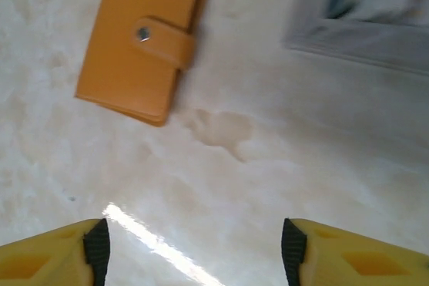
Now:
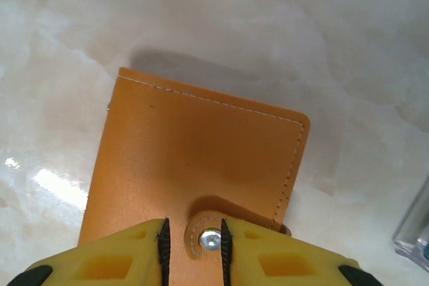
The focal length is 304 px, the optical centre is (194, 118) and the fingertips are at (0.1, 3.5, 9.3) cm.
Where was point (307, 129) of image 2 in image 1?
out of view
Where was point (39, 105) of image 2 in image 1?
[78, 7]
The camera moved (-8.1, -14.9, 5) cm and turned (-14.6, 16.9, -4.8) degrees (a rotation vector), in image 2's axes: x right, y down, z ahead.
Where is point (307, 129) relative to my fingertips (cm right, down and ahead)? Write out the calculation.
Match in image 1: out of view, so can't triangulate
Estimated depth ≈ 11.0 cm
Right of the camera = (x − centre x) × depth / focal length = (307 − 194) × 11.0 / 304 = 4.1 cm
Down from the camera = (y − centre y) × depth / focal length = (129 − 118) × 11.0 / 304 = 0.4 cm
From the fingertips = (right, down, depth) − fingertips = (4.1, 0.4, 11.0) − (0.1, 3.5, 9.3) = (4.0, -3.1, 1.7) cm
Would the fingertips close on that exact spot? no
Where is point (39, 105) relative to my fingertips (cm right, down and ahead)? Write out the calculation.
Match in image 1: (78, 7)
Lens distortion: small
With the camera's turn undone = (78, 7) rotated by (14.6, -16.9, 4.8) degrees = (-56, -146)
Parallax in y = -146 − 105 = -251 px
Pixels from centre = -146 − 118 = -264 px
Depth = (focal length × move down − pixels from centre × move ahead) / parallax = (304 × (-14.9) − (-264) × 5) / (-251) = (-4529.6 − (-1320)) / (-251) = -3209.6 / (-251) = 12.8 cm
Right of the camera = (x − centre x) × depth / focal length = (39 − 194) × 12.8 / 304 = -6.5 cm
Down from the camera = (y − centre y) × depth / focal length = (105 − 118) × 12.8 / 304 = -0.5 cm
From the fingertips = (right, down, depth) − fingertips = (-6.5, -0.5, 12.8) − (0.1, 3.5, 9.3) = (-6.6, -4.0, 3.5) cm
Would the fingertips close on that exact spot? no
